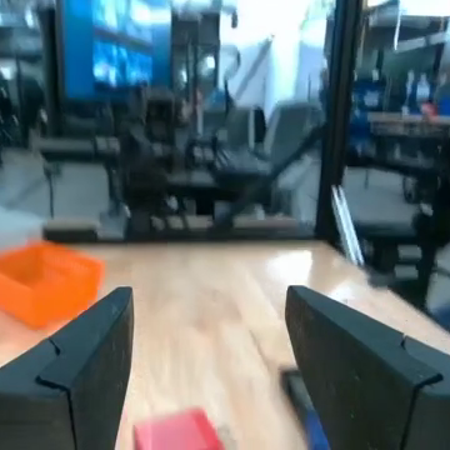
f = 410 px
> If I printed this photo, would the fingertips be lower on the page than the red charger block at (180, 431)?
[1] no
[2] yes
1
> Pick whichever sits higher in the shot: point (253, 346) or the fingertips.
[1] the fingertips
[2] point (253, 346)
1
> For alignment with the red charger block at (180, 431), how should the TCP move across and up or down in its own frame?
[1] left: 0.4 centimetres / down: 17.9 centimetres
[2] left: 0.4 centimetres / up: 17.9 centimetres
1
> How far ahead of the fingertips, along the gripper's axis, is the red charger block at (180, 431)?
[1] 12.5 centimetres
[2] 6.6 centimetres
1
